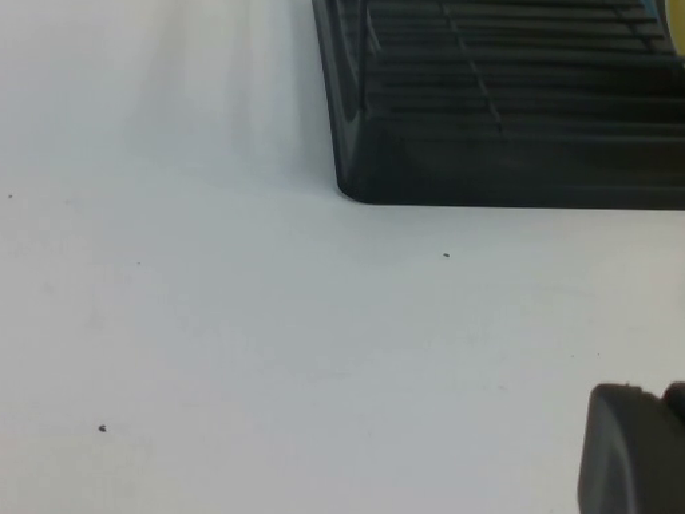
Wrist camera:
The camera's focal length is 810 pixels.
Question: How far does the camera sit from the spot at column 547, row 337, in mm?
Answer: 324 millimeters

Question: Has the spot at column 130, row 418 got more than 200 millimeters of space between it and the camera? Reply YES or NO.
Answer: YES

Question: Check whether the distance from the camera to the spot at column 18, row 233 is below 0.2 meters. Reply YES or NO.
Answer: NO

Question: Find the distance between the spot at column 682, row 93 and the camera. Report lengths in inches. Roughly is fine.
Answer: 18 inches

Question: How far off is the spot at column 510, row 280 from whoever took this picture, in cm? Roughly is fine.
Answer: 35 centimeters

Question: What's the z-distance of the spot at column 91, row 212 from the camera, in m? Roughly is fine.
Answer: 0.38 meters

